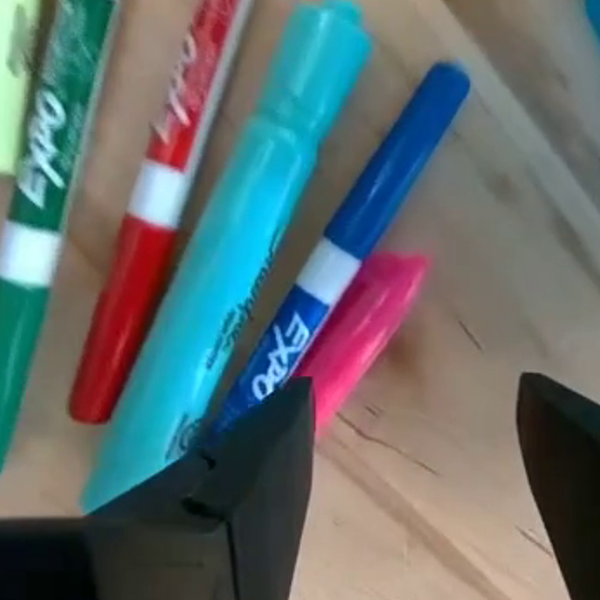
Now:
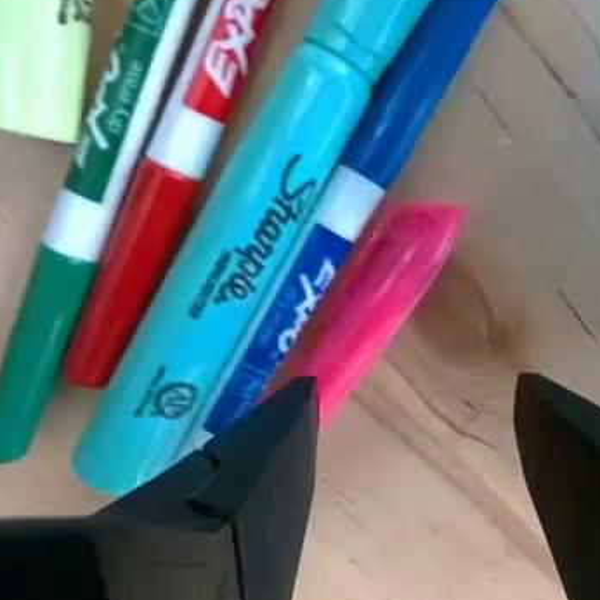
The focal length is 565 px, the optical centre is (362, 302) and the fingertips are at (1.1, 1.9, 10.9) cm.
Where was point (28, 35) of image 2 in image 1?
out of view
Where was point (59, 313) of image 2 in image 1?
[16, 336]
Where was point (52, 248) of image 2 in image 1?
[4, 276]
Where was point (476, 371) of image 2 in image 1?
[378, 382]
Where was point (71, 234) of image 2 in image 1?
[23, 262]
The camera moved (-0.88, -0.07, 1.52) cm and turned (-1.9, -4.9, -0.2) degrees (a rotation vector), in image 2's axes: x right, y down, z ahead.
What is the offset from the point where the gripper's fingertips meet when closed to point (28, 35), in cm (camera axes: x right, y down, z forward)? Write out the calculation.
Match in image 1: out of view, so can't triangulate
Estimated depth ≈ 9.3 cm
Right of the camera = (x − centre x) × depth / focal length = (28 − 362) × 9.3 / 565 = -5.5 cm
Down from the camera = (y − centre y) × depth / focal length = (35 − 302) × 9.3 / 565 = -4.4 cm
Offset = (right, down, depth) − fingertips = (-5.5, -4.4, 9.3) − (1.1, 1.9, 10.9) = (-6.6, -6.3, -1.6) cm
Would the fingertips close on that exact spot? no
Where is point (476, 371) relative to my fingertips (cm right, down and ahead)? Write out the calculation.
Match in image 1: (378, 382)
Lens distortion: small
Corrected for the turn = (378, 382) rotated by (1.9, 4.9, 0.2) degrees = (426, 364)
Parallax in x = 426 − 476 = -50 px
Pixels from centre = 426 − 362 = 64 px
Depth = (focal length × move right − pixels from centre × move ahead) / parallax = (565 × (-0.88) − 64 × 1.52) / (-50) = (-497.2 − 97.28) / (-50) = -594.48 / (-50) = 11.9 cm
Right of the camera = (x − centre x) × depth / focal length = (476 − 362) × 11.9 / 565 = 2.4 cm
Down from the camera = (y − centre y) × depth / focal length = (371 − 302) × 11.9 / 565 = 1.5 cm
Offset = (right, down, depth) − fingertips = (2.4, 1.5, 11.9) − (1.1, 1.9, 10.9) = (1.3, -0.4, 1.0) cm
Would the fingertips close on that exact spot? maybe
